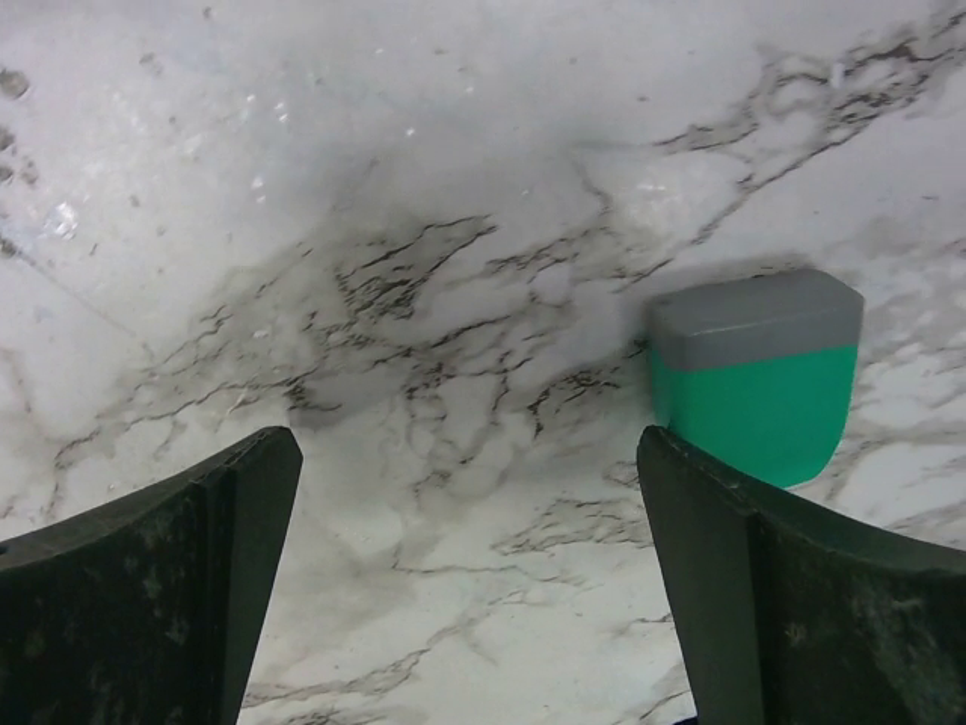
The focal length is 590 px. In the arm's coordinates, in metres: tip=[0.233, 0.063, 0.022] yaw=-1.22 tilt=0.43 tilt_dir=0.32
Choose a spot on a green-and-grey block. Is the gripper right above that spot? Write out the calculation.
Green-and-grey block: at (752, 355)
Spot straight below the gripper: (465, 420)
Gap right in the picture ~ 0.065 m
Gap up in the picture ~ 0.026 m
Picture right, in the arm's axes = (cos(yaw), sin(yaw)) = (cos(-1.22), sin(-1.22)) = (0.344, -0.939)
Picture up, in the arm's axes = (-sin(yaw), cos(yaw)) = (0.939, 0.344)
Move = gap right * picture right + gap up * picture up = 0.065 * (0.344, -0.939) + 0.026 * (0.939, 0.344) = (0.047, -0.052) m
Target = tip + move = (0.233, 0.063) + (0.047, -0.052) = (0.280, 0.011) m
Length of the move = sqrt(0.047**2 + (-0.052)**2) = 0.070 m
Lined up (within 0.02 m)? 0.070 >= 0.02, so no
